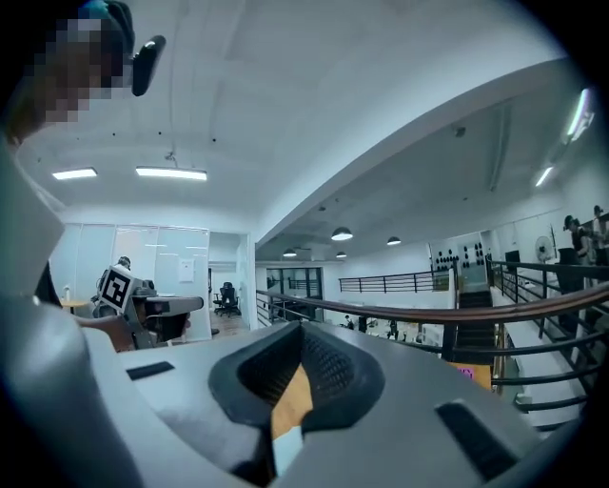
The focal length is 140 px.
**Question:** In this picture, how far from the camera is the spot at 434,254, in meters? Reply in plain English.
**Answer:** Approximately 5.01 m.

**Question:** So how far away from us is the spot at 174,244 in this picture, in meters? Reply in plain English.
**Answer:** Depth: 2.32 m.

**Question:** What's the straight distance from the spot at 279,255 over to the spot at 287,219, in meters? Reply in plain English.
**Answer:** Roughly 3.98 m in a straight line.

**Question:** Along the viewing direction, how far away is the spot at 185,241, in meters? Reply in plain English.
**Answer:** The camera is 2.46 m from the spot at 185,241.

